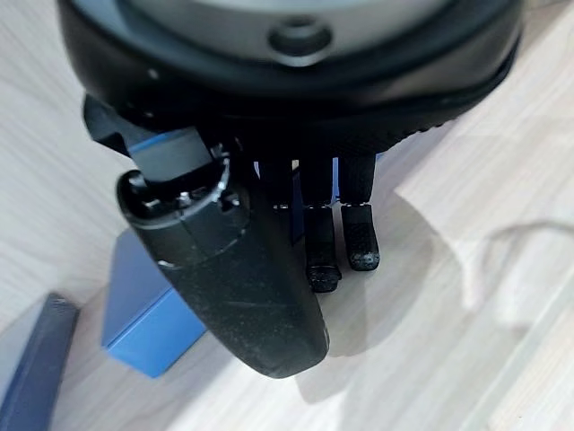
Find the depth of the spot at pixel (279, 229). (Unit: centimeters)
7.2cm.

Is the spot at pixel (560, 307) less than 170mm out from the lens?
Yes.

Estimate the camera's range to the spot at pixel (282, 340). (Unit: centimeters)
7.9cm.

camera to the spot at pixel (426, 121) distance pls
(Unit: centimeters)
6.0cm.

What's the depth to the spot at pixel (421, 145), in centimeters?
21.0cm.

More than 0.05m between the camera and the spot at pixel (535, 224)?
Yes.

